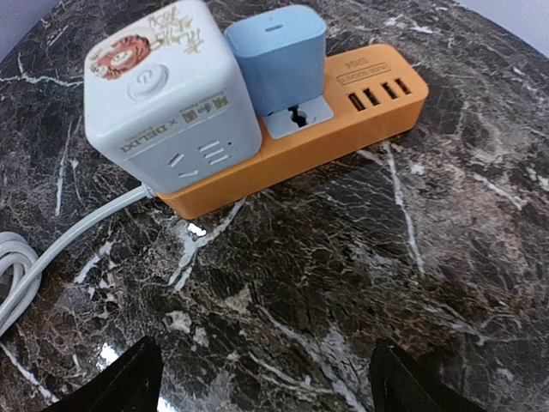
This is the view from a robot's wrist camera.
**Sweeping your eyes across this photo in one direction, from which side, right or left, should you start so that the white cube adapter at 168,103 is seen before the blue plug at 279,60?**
Left.

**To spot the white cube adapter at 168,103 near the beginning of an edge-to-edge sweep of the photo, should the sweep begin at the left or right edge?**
Left.

